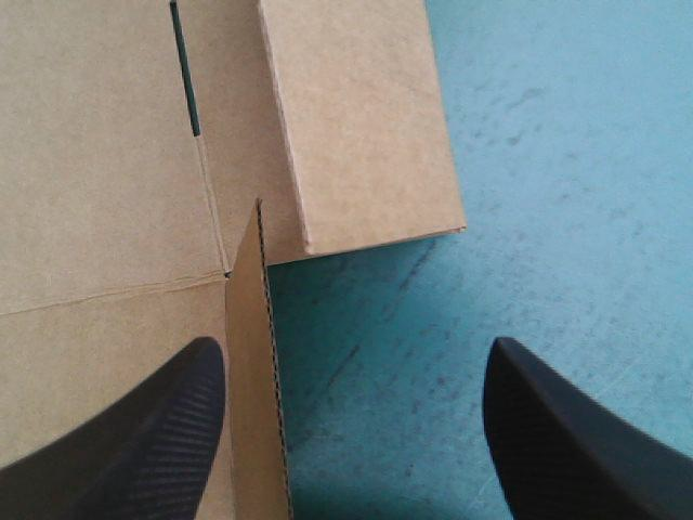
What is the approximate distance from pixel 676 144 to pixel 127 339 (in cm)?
23.9

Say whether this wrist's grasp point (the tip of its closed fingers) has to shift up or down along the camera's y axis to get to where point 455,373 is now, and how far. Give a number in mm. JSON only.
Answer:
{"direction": "down", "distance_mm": 25}

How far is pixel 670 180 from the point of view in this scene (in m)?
0.216

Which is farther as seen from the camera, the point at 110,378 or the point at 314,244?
the point at 110,378

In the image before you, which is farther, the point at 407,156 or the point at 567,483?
the point at 407,156

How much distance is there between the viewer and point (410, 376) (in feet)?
0.725

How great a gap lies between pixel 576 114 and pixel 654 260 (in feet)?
0.217

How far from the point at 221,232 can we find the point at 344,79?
0.349ft

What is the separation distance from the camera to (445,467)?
218mm

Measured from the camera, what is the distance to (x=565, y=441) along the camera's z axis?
0.266ft

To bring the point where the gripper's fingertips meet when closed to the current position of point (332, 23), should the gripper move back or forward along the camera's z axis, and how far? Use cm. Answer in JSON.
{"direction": "forward", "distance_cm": 2.2}

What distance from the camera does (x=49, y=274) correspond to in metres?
0.233

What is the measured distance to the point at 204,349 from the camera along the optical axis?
0.109 metres

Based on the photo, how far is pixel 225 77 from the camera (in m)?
0.229

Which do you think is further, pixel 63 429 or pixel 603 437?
pixel 63 429

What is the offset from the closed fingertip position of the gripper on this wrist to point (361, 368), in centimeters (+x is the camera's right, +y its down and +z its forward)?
(0.5, 2.4, 10.1)

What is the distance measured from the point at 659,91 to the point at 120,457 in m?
0.231

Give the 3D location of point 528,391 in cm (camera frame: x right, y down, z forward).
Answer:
(3.2, 2.8, 9.5)

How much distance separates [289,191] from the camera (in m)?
0.225

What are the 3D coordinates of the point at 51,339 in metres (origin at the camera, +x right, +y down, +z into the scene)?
(-0.125, 0.045, 0.231)

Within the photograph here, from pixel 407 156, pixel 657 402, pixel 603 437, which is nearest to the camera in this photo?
pixel 603 437

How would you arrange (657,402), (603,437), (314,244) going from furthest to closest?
(657,402) → (314,244) → (603,437)

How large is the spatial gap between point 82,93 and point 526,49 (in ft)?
0.624

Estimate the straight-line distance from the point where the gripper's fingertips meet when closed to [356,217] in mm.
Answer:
39

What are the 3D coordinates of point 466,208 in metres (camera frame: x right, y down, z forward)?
(0.050, -0.011, 0.222)

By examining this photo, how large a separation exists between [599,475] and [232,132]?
0.192m

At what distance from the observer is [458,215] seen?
19.6 centimetres
